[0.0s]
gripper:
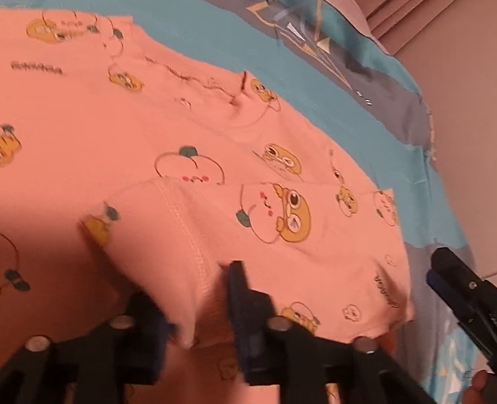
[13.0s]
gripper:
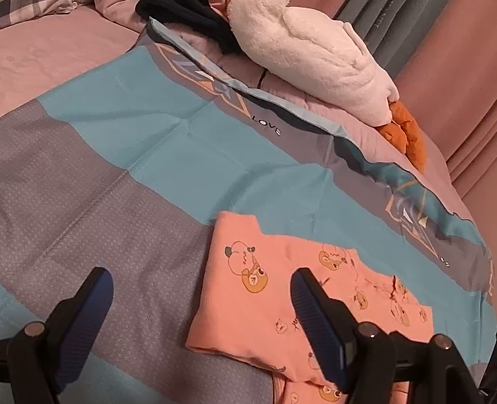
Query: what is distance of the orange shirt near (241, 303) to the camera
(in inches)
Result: about 8.4 inches
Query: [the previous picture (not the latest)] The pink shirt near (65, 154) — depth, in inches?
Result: about 4.1 inches
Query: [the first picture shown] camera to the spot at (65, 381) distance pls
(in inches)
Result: about 2.2 inches
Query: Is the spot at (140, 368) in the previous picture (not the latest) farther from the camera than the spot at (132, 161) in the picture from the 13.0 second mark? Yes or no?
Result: no
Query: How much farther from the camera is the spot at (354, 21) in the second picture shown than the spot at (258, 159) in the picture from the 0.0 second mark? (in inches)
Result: 34.1 inches
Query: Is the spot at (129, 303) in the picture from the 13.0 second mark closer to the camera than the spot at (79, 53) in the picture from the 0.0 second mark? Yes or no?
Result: no
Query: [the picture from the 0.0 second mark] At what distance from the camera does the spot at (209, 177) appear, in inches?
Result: about 5.9 inches
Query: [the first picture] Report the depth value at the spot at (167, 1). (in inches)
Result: about 8.9 inches
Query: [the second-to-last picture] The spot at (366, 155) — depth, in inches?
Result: about 13.5 inches
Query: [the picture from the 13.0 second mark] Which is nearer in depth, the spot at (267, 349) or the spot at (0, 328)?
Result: the spot at (0, 328)
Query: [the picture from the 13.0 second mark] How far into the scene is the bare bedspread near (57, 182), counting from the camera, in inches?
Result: about 8.2 inches
